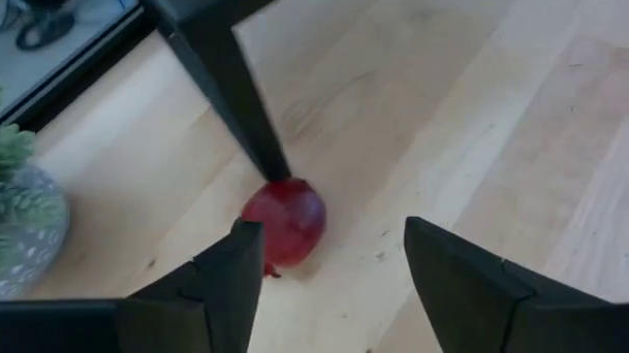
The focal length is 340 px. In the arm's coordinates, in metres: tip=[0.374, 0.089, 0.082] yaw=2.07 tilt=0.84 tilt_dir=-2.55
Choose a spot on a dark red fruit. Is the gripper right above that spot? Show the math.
Dark red fruit: at (286, 204)
Going straight down, the gripper lands at: (337, 279)
Gap right in the image ≈ -0.024 m
Gap up in the image ≈ 0.029 m
Image right, in the arm's axes = (cos(yaw), sin(yaw)) = (cos(2.07), sin(2.07)) = (-0.479, 0.878)
Image up, in the arm's axes = (-sin(yaw), cos(yaw)) = (-0.878, -0.479)
Move = gap right × image right + gap up × image up = -0.024 × (-0.479, 0.878) + 0.029 × (-0.878, -0.479) = (-0.014, -0.035) m
Target = tip + move = (0.374, 0.089) + (-0.014, -0.035) = (0.360, 0.054) m
Distance to move = √((-0.014)² + (-0.035)²) = 0.038 m
Lined up (within 0.02 m)? 0.038 ≥ 0.02, so no
